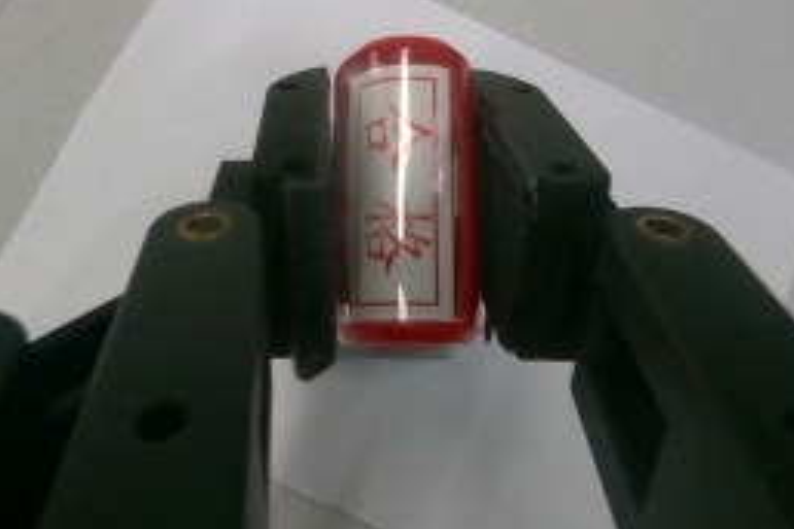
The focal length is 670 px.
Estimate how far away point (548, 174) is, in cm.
8.2
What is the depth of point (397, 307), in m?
0.098
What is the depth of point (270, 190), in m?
0.085
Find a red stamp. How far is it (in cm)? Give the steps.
Pixel: (403, 193)
Opposite edges: (406, 38), (406, 344)
Span in the image = 344 - 38 = 306 px
Real span ~ 4.7 cm
Depth = focal length * real span / span in the image = 670 * 4.7 / 306 = 10.3 cm
